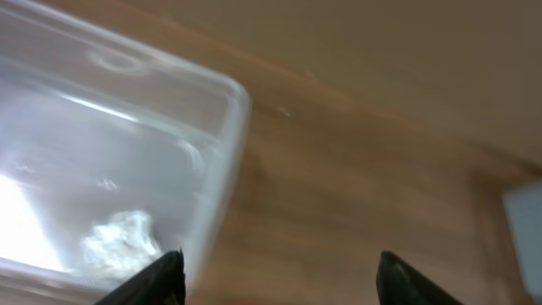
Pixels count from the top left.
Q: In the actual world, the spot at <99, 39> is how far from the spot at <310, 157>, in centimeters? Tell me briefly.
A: The actual distance between the spot at <99, 39> and the spot at <310, 157> is close to 26.0cm.
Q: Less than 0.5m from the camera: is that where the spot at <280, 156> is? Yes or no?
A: Yes.
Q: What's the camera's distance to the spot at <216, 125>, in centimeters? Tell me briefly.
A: In this image, the depth of the spot at <216, 125> is roughly 34.6cm.
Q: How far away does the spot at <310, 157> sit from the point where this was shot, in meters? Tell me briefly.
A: The range from the camera to the spot at <310, 157> is 0.399m.
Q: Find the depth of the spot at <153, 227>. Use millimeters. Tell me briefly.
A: From where the picture was taken, the spot at <153, 227> is about 292mm away.
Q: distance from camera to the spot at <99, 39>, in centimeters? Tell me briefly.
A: The z-distance from the camera to the spot at <99, 39> is 26.4cm.
